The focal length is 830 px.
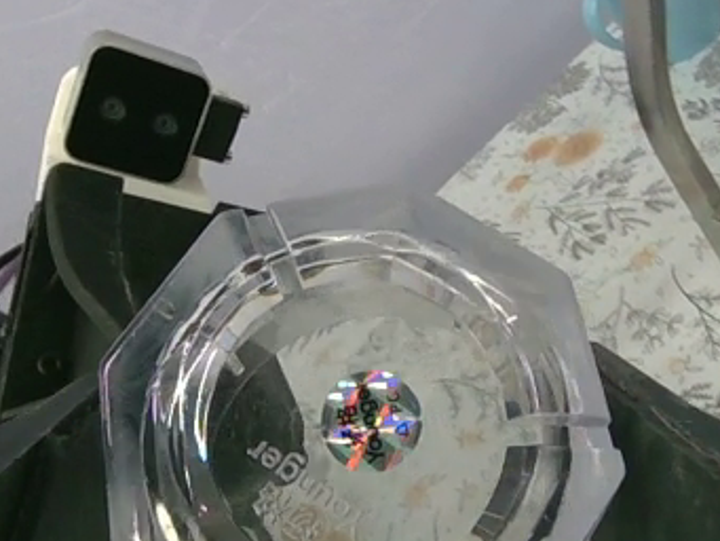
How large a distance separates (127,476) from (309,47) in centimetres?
64.1

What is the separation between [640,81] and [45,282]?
262 millimetres

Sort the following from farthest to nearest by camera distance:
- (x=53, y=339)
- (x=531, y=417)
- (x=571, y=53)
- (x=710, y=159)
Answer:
1. (x=571, y=53)
2. (x=710, y=159)
3. (x=53, y=339)
4. (x=531, y=417)

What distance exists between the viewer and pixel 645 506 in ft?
0.352

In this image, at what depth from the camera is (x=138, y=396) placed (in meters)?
0.105

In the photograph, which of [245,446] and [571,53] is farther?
[571,53]

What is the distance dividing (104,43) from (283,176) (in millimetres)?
465

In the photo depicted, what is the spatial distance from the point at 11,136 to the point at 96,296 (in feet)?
1.653

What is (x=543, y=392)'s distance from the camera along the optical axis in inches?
4.04

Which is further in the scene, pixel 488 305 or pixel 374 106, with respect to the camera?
pixel 374 106

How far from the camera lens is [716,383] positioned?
0.414 m

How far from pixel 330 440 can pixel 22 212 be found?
0.631 m

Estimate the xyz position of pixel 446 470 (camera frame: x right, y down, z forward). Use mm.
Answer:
(11, 24, 100)

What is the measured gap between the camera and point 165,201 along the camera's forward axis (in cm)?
27.9

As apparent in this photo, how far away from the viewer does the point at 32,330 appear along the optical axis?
22.8 cm

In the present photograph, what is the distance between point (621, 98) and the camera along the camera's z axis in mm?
648

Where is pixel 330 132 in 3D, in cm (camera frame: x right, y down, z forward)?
(-2.6, -12.3, 73.5)

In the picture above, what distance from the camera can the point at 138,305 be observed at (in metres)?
0.213

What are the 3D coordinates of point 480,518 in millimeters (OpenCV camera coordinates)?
(14, 29, 98)

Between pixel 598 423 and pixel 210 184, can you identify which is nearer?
pixel 598 423

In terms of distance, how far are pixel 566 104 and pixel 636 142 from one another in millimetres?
114

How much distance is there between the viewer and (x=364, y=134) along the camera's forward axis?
2.446 ft

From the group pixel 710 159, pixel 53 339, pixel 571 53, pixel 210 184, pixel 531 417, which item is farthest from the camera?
pixel 571 53
